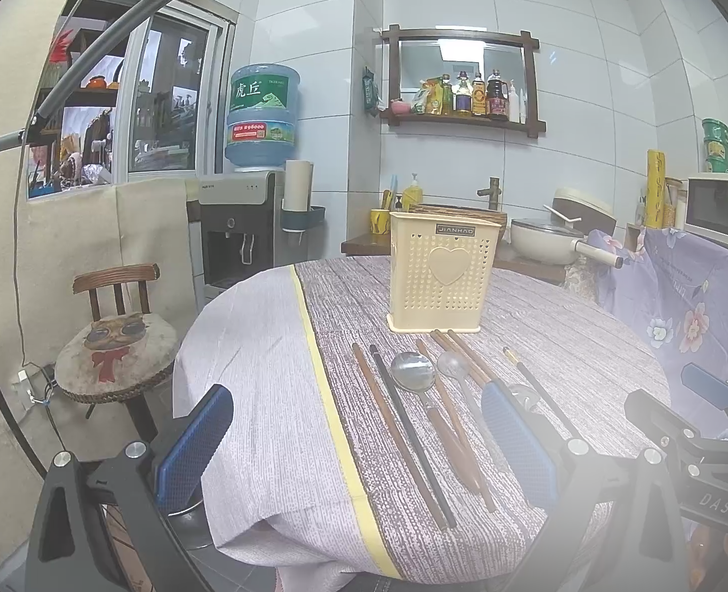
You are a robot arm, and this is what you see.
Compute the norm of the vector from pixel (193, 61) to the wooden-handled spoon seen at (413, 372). Roughly 134.7 centimetres.
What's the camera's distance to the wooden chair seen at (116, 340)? Roughly 50.5 centimetres.
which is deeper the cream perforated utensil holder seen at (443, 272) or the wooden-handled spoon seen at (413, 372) The cream perforated utensil holder.
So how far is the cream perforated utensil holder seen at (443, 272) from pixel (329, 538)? Roughly 32.1 centimetres.
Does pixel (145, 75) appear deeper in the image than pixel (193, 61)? No.
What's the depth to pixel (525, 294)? Roughly 59.3 centimetres.
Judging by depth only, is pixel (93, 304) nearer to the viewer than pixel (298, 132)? Yes.
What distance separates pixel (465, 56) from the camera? Roughly 108.2 centimetres.
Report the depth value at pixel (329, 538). Roughly 14.3 centimetres.
